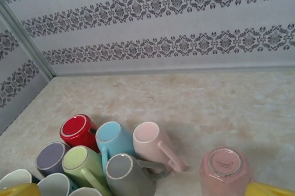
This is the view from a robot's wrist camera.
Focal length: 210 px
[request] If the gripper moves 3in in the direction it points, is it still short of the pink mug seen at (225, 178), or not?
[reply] Yes.
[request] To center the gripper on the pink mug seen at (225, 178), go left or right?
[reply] Right.
